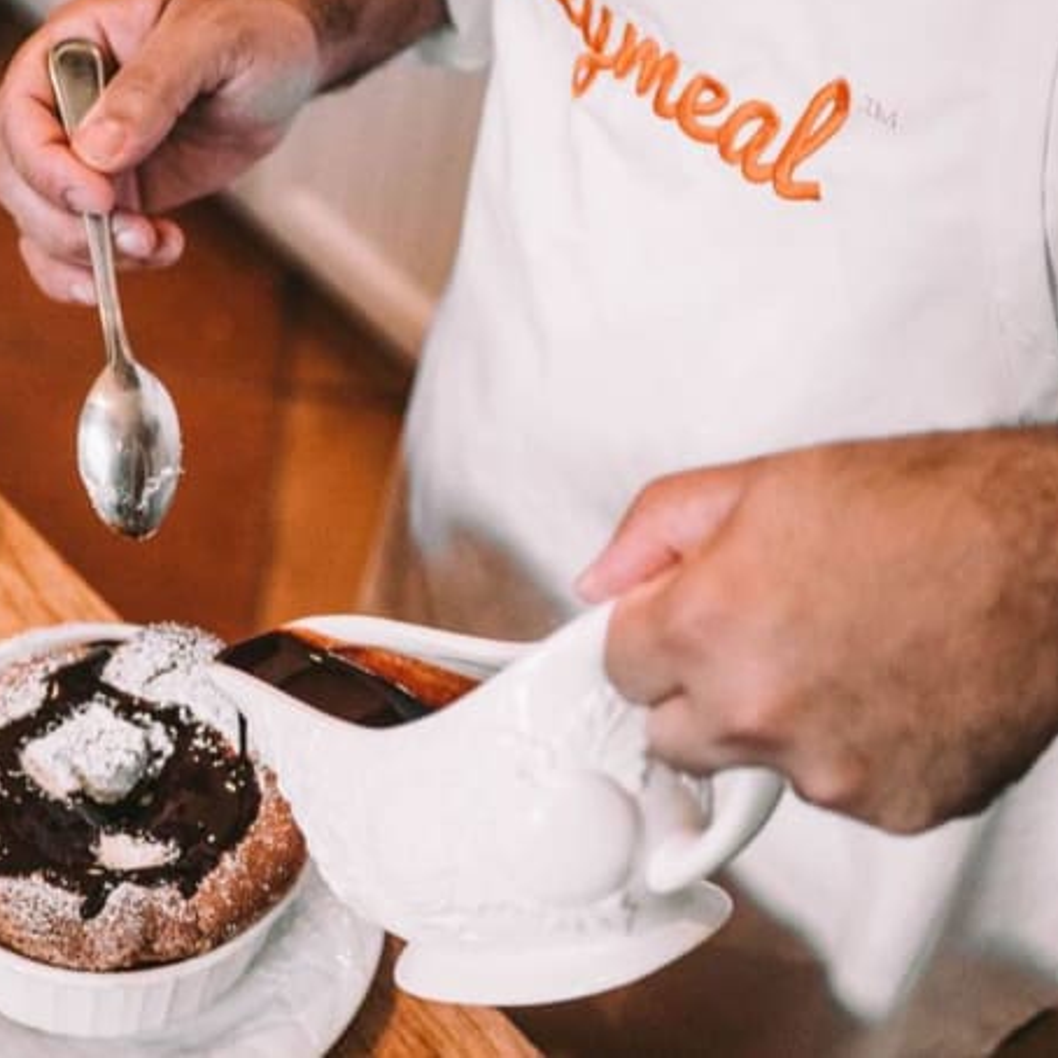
the white gravy boat vs the dessert on plate at 106,807 nearer: white gravy boat
the white ramekin at 10,968 depth from viewpoint (cm): 79.3
the spot at 751,630 depth (from camera) (cm): 68.2
the metal spoon z-depth (cm): 90.5
